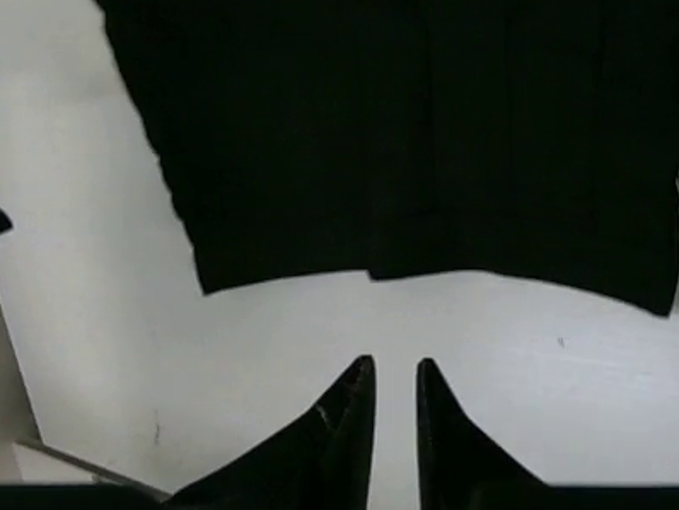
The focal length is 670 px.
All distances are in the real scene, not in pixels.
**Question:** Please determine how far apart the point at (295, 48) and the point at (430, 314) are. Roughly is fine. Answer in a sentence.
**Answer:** The point at (430, 314) lies at a distance from the point at (295, 48) of about 7 in.

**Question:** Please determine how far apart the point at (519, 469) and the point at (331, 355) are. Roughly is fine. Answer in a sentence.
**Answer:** The point at (331, 355) lies at a distance from the point at (519, 469) of about 15 in.

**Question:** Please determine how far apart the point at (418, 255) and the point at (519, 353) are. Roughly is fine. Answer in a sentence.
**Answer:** The point at (519, 353) lies at a distance from the point at (418, 255) of about 3 in.

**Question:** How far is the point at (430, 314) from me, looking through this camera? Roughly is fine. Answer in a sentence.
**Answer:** The camera is separated from the point at (430, 314) by 16 in.

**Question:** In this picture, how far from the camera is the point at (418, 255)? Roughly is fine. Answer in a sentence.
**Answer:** The distance from the camera to the point at (418, 255) is 15 in.

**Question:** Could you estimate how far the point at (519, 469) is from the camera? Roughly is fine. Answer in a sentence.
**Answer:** From where the picture was taken, the point at (519, 469) is about 3 in away.

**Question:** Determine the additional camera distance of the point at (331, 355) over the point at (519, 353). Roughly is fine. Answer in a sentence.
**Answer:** From the viewpoint, the point at (331, 355) is farther than the point at (519, 353) by approximately 4 in.

